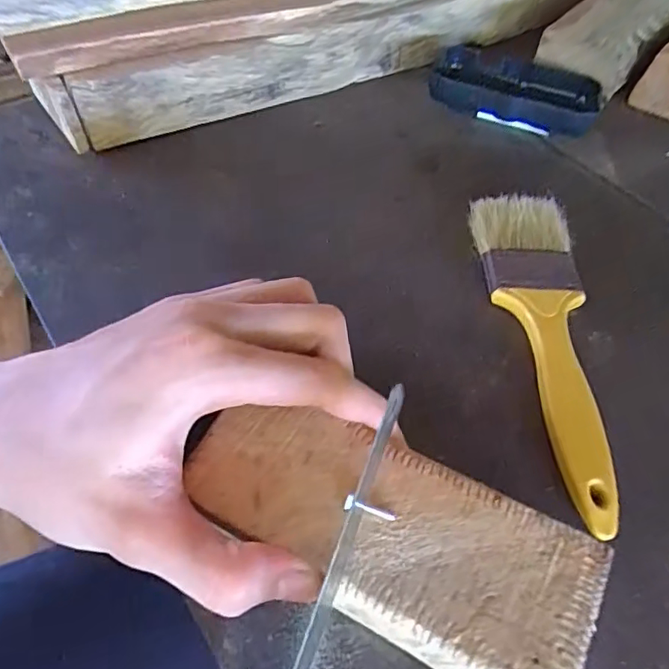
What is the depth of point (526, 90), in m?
0.356
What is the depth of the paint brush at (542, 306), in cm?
25.2
